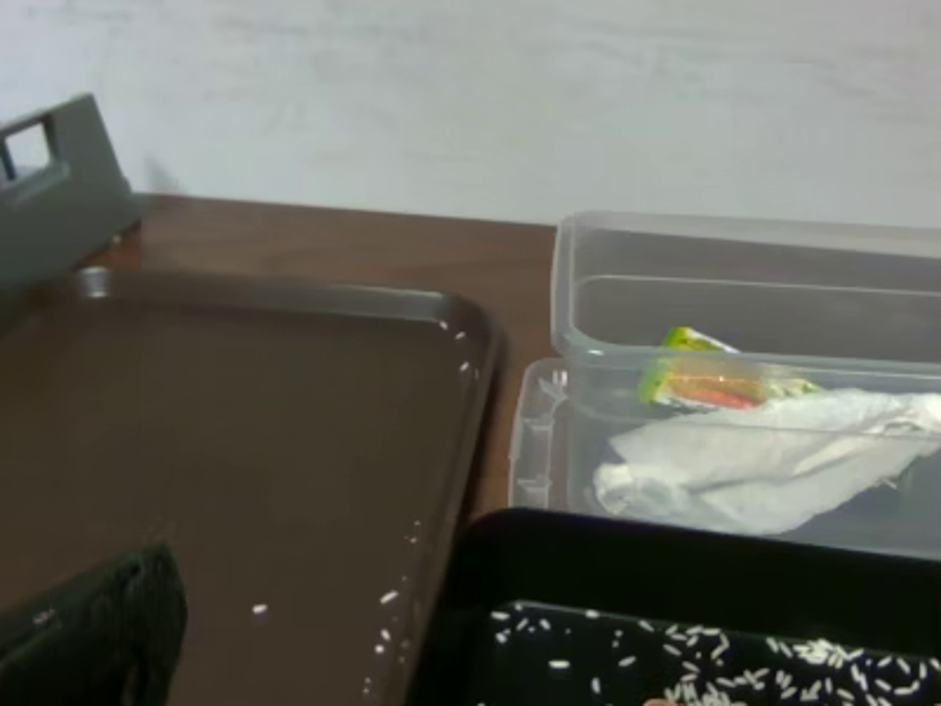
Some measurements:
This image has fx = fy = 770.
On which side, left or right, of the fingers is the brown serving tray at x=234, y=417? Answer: left
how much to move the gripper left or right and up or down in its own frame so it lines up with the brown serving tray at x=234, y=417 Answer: left 15.9 cm / down 12.6 cm
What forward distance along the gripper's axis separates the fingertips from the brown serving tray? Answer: 25.7 cm
